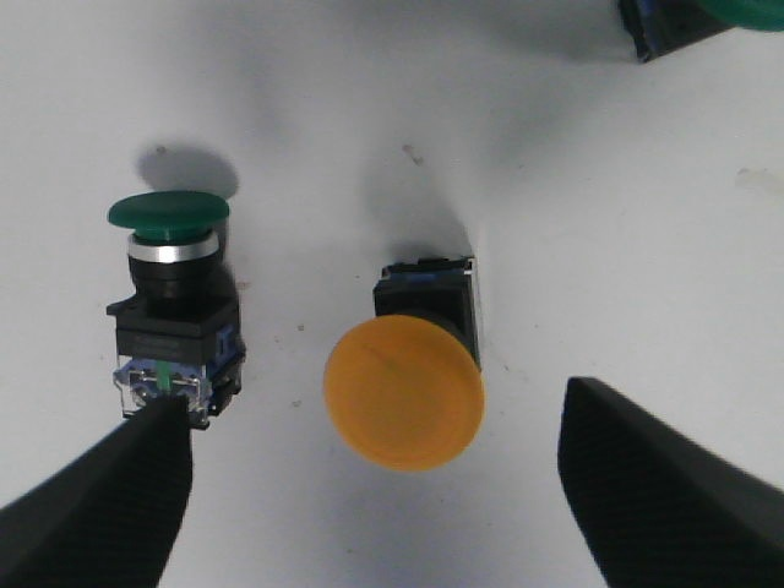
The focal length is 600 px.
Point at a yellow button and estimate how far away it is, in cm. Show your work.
Location: (404, 392)
Edge pixels: (325, 392), (483, 392)
Size in pixels = 483 − 325 = 158 px
True size ≈ 3.7 cm
Distance from the camera = focal length × true size ÷ size in pixels = 600 × 3.7 ÷ 158 = 14.1 cm
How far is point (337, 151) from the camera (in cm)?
21.3
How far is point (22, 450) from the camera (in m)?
0.274
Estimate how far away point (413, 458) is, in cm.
13.9
